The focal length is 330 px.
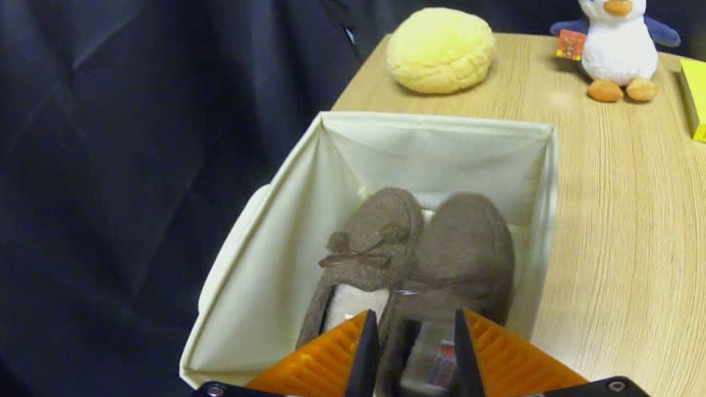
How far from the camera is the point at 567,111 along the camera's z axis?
37.6 cm

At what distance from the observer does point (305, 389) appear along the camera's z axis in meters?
0.088

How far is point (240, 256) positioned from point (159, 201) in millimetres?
480

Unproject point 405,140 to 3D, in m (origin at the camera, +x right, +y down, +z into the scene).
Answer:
(0.042, -0.053, 0.261)

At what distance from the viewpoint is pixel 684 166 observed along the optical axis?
26.2 cm

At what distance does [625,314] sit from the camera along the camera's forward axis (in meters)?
0.232

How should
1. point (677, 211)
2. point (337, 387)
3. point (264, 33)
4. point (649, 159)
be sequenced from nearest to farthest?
point (337, 387), point (677, 211), point (649, 159), point (264, 33)

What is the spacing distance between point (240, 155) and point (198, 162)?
132mm

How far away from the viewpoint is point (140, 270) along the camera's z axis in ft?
1.833

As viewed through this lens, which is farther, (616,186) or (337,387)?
(616,186)

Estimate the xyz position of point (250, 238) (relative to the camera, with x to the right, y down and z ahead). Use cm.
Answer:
(-8.0, 3.5, 24.8)

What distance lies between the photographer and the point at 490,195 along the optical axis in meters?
0.276

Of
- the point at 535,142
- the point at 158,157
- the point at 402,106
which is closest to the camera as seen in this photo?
the point at 535,142

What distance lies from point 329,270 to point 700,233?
41.9 centimetres

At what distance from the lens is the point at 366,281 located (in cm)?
29.7

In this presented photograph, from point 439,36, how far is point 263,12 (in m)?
0.500

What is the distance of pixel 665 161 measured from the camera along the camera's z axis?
279mm

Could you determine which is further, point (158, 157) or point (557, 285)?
point (158, 157)

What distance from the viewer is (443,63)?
402 millimetres

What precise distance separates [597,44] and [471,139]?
319 millimetres

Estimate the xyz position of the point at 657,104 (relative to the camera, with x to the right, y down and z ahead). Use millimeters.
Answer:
(436, -156, 316)

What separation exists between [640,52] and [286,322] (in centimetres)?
56.8

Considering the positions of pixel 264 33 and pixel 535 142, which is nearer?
pixel 535 142
